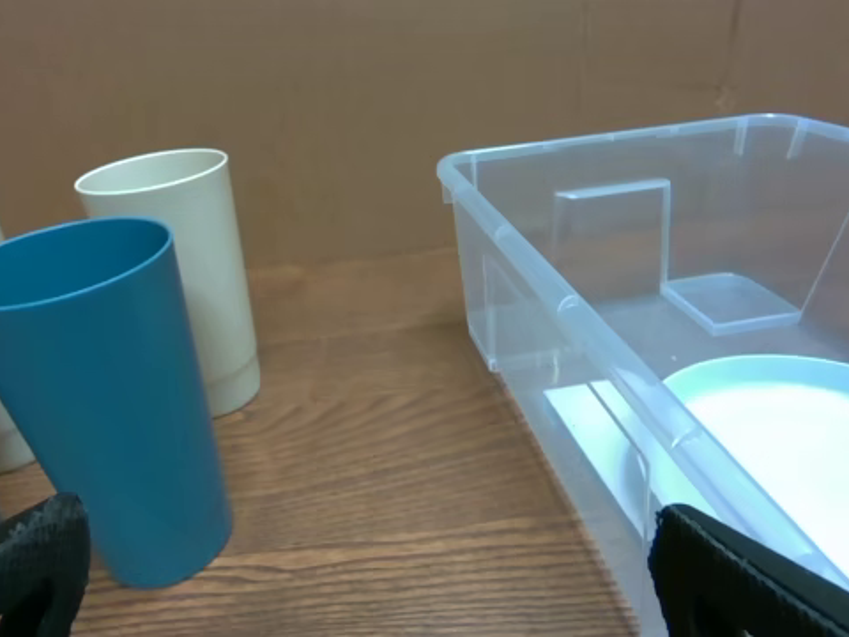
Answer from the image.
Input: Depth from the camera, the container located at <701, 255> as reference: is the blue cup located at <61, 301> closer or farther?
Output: closer
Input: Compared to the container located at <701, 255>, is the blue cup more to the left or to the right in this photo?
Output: left
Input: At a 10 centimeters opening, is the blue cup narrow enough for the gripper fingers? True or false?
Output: True.
